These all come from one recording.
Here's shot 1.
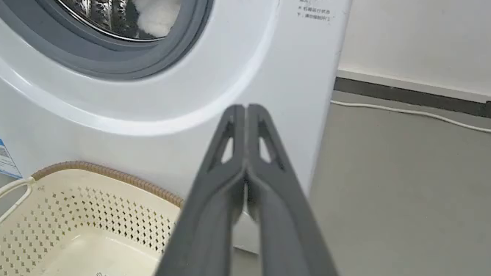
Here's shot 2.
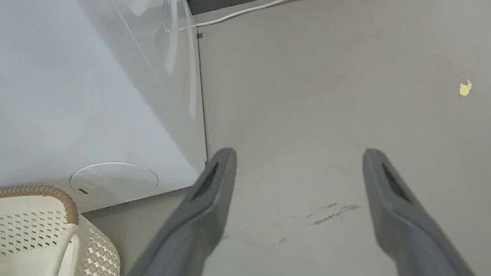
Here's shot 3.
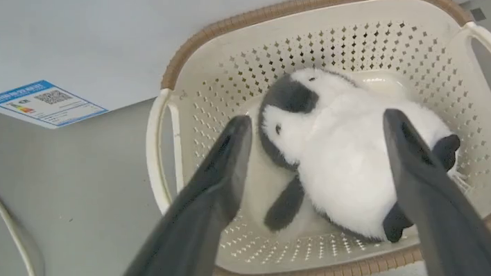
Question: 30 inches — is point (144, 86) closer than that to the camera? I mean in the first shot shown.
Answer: yes

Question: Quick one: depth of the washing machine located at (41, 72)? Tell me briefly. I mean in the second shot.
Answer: Maybe 12.3 inches.

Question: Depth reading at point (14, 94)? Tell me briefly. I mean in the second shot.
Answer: 13.0 inches from the camera.

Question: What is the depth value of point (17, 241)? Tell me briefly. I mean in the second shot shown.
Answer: Roughly 20.3 inches.

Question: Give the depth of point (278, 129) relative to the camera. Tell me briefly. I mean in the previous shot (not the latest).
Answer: Around 23.3 inches.

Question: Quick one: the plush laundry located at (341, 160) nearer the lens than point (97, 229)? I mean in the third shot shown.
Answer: yes

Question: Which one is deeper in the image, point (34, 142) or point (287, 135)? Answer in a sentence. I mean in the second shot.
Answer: Point (287, 135) is further away.

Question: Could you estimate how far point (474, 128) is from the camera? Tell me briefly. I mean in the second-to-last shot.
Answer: 19.7 inches.

